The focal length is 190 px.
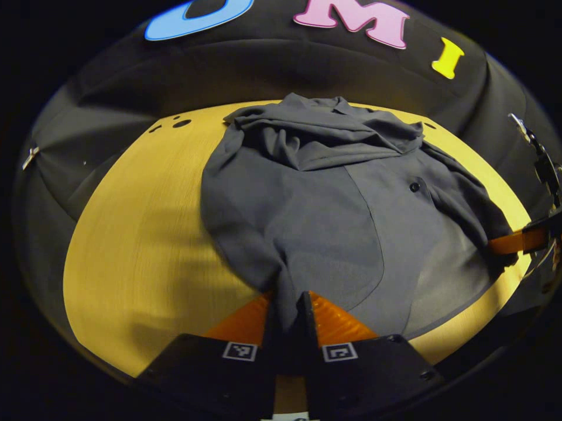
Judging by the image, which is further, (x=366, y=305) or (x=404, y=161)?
(x=404, y=161)

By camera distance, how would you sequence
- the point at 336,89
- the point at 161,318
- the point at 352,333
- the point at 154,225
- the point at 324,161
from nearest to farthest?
the point at 352,333 < the point at 161,318 < the point at 154,225 < the point at 324,161 < the point at 336,89

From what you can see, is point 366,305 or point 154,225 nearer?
point 366,305

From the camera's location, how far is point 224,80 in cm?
39.4

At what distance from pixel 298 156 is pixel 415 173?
0.634 feet

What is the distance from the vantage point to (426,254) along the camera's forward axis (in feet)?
0.506

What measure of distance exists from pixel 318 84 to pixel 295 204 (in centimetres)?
51.0

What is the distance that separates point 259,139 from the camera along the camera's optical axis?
0.273 meters

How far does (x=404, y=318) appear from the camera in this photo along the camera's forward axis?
11.1cm

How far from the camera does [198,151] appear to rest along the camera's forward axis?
0.971 feet

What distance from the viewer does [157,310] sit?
0.398 feet

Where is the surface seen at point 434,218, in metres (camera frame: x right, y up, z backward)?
(0.200, -0.011, -0.186)

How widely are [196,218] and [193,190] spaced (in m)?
0.055

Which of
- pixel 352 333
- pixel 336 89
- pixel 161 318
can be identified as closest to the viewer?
pixel 352 333

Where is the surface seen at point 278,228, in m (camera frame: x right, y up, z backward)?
(-0.002, -0.020, -0.181)

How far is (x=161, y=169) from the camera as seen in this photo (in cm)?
26.7

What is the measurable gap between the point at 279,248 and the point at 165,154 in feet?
1.026

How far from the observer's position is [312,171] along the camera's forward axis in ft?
0.796

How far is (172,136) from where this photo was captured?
360 millimetres

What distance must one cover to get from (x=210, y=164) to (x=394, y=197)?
25.6 centimetres

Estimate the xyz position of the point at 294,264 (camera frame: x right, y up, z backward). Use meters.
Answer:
(0.012, -0.052, -0.155)

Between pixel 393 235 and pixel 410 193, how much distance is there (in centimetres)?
9.3

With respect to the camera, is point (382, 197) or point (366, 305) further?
point (382, 197)
